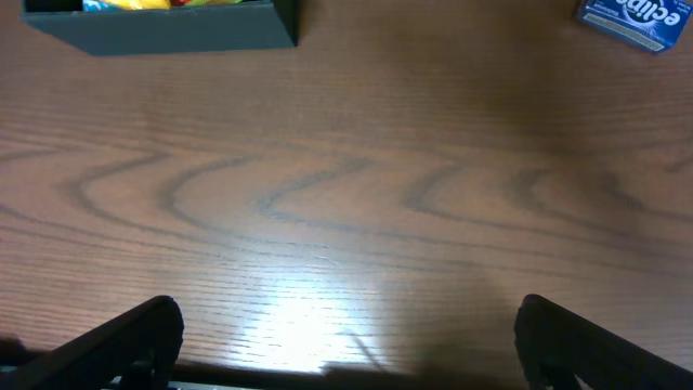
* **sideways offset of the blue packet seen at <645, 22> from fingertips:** Right by 24 centimeters.
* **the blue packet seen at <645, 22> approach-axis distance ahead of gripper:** 25 centimeters.
